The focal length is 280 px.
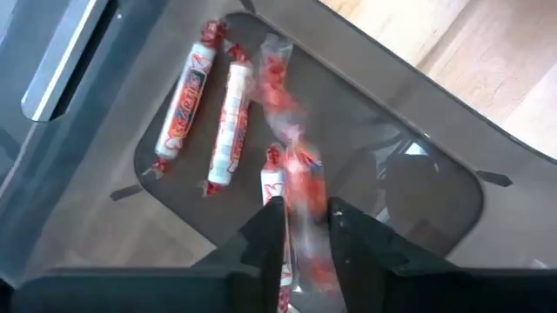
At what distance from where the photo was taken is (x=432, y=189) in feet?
0.472

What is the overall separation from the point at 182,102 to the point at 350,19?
0.096m

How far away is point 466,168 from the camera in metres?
0.140

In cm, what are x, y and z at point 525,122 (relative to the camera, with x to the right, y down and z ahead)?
(11.8, -1.8, 13.4)

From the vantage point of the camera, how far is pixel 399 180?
146 mm

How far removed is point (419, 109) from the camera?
0.464 feet

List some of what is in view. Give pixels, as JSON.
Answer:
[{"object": "blurred roll", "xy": [300, 186]}]

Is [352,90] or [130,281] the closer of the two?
[130,281]

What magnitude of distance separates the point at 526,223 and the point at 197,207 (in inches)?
6.82

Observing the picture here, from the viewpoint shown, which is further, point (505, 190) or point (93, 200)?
point (93, 200)

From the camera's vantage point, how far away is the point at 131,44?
16.0cm

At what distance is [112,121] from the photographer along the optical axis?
16.9cm

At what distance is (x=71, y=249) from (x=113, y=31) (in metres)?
0.143

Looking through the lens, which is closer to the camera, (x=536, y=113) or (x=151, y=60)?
(x=536, y=113)

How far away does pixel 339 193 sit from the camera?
5.99 inches

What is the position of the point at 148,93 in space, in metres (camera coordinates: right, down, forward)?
(-0.077, -0.038, 0.163)

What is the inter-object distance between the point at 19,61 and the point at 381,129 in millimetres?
221

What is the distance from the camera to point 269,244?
6.8 centimetres
